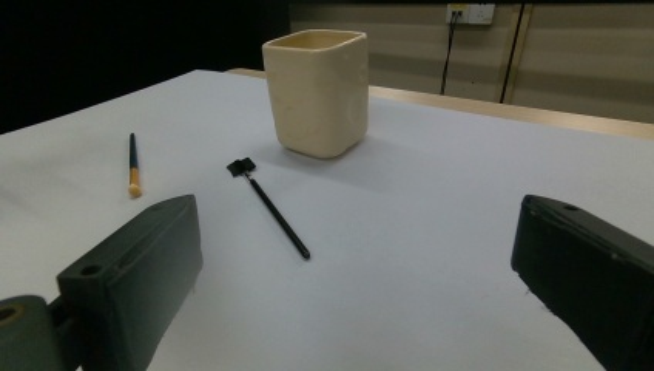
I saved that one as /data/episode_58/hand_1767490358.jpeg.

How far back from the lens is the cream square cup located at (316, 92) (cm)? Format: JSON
{"value_cm": 29.9}
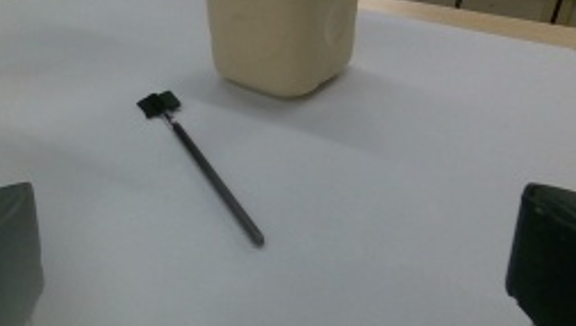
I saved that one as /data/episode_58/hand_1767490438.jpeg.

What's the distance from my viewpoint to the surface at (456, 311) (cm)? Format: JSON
{"value_cm": 20.2}
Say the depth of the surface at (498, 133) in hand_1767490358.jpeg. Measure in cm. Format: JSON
{"value_cm": 36.6}
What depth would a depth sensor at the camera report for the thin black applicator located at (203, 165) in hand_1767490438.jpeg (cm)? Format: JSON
{"value_cm": 27.4}
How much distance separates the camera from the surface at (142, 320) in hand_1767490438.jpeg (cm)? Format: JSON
{"value_cm": 19.5}
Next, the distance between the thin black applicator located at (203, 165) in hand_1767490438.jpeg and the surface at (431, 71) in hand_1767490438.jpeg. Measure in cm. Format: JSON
{"value_cm": 18.9}
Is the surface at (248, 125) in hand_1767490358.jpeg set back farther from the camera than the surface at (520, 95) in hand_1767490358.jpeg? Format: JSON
{"value": false}
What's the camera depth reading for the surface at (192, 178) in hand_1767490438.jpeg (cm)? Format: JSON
{"value_cm": 27.0}
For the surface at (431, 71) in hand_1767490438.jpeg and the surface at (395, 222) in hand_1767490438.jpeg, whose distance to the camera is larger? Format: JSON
{"value": "surface at (431, 71) in hand_1767490438.jpeg"}
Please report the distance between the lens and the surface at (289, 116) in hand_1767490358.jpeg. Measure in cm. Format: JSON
{"value_cm": 33.3}
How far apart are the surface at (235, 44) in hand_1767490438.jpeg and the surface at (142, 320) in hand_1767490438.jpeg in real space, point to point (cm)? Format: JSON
{"value_cm": 19.7}
